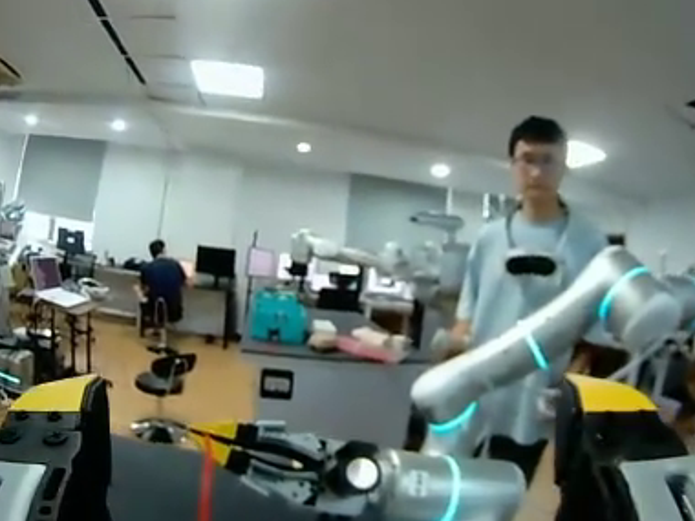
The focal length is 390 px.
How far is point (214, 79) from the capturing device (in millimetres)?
2888

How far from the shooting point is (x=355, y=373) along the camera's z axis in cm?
186.2

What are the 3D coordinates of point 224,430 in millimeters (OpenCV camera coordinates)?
(-121, 173, 349)

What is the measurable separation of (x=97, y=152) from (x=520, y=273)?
5.852m

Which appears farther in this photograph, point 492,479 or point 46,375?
point 46,375

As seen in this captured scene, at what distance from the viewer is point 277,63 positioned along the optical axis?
8.734 ft

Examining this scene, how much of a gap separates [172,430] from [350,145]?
3481mm

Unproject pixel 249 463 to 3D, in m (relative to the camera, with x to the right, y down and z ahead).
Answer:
(-0.092, 0.200, 0.332)

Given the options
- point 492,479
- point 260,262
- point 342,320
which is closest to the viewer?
point 492,479

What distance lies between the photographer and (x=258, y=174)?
5004mm

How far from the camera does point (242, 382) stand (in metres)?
3.415

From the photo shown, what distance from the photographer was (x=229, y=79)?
2897mm

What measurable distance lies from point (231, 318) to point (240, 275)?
0.586 metres

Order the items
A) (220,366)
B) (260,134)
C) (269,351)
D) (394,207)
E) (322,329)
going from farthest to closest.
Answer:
(394,207), (260,134), (220,366), (322,329), (269,351)

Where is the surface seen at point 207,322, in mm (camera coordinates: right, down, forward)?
(-1759, 818, 4666)

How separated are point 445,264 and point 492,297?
1555mm

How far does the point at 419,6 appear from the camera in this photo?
1.819 m

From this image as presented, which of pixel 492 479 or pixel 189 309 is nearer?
pixel 492 479

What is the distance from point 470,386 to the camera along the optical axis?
0.615 meters

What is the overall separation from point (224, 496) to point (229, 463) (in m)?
0.410

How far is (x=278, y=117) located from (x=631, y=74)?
3301 millimetres

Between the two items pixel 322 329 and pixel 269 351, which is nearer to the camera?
pixel 269 351

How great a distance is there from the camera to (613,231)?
5.375 m
